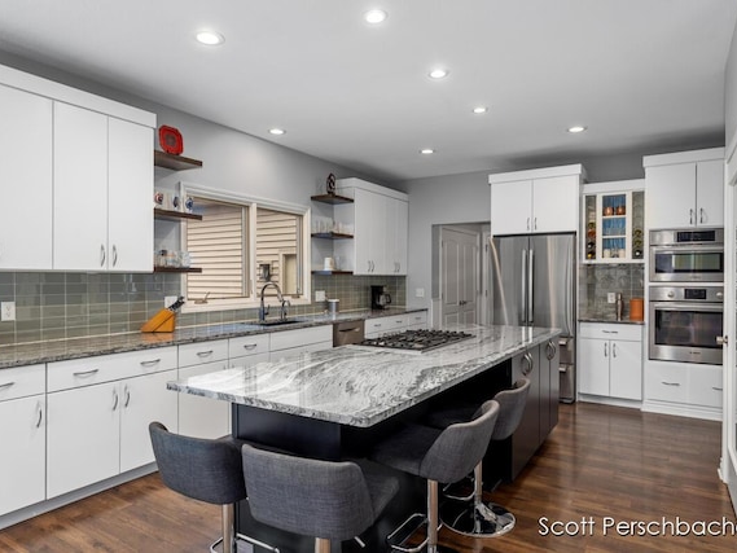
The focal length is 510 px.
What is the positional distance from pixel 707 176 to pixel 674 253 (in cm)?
74

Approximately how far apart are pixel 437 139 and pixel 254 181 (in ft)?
6.03

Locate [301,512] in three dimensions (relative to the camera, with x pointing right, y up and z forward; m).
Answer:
(-0.21, -0.73, 1.56)

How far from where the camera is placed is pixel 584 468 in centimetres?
349

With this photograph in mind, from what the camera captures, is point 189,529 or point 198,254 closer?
point 189,529

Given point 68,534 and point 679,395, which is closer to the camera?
point 68,534

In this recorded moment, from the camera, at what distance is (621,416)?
480 cm

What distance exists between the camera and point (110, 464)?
3046 mm

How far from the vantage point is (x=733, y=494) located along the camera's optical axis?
292cm

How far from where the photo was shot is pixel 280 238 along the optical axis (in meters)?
5.49

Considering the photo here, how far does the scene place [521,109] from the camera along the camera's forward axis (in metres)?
4.15

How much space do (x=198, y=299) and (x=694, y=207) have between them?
462cm

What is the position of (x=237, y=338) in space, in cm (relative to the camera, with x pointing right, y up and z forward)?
(-100, -48, 385)

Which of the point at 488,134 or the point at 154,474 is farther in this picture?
the point at 488,134

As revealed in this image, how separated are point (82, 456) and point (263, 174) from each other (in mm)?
2970

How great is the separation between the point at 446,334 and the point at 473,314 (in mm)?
4114

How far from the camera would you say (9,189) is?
9.17 ft

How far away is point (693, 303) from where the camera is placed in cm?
476

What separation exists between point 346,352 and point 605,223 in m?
3.80

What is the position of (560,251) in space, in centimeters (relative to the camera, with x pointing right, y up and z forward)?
(201, 26, 535)

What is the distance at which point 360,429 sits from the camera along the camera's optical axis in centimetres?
215

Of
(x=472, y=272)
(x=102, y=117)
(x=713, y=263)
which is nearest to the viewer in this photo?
(x=102, y=117)

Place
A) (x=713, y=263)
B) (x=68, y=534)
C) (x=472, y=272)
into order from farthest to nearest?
1. (x=472, y=272)
2. (x=713, y=263)
3. (x=68, y=534)
